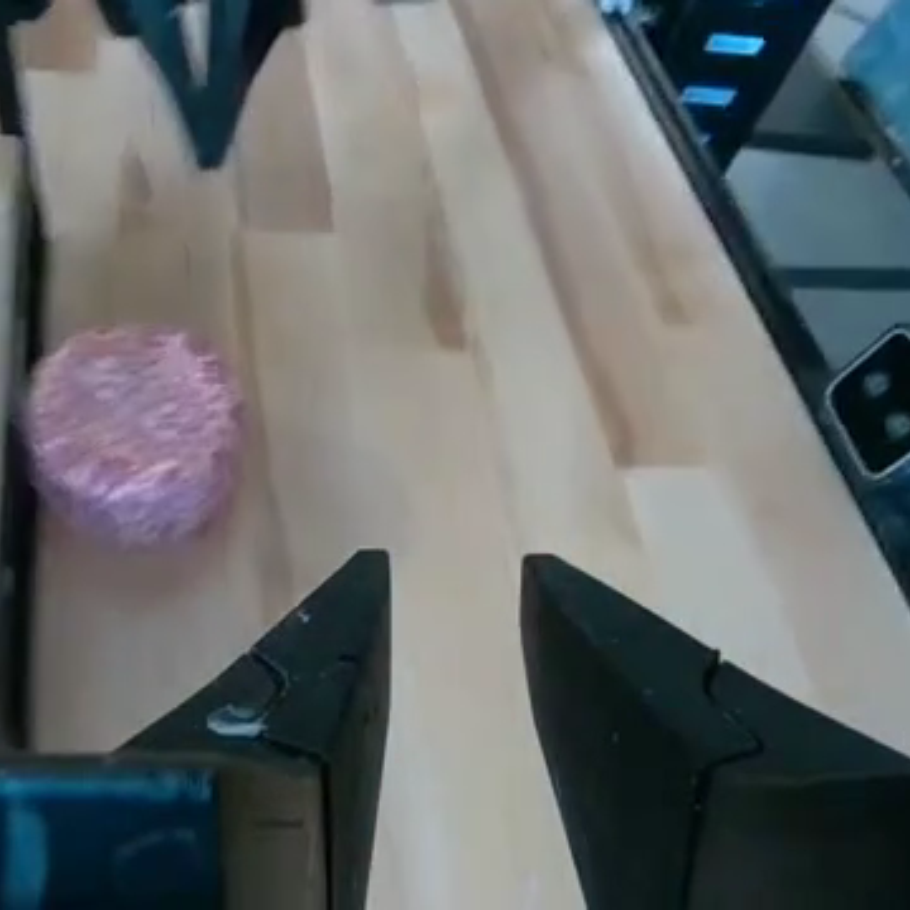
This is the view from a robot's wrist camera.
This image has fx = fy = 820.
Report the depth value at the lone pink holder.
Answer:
Approx. 22.9 cm.
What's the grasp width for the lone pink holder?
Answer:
Approx. 5.7 cm.
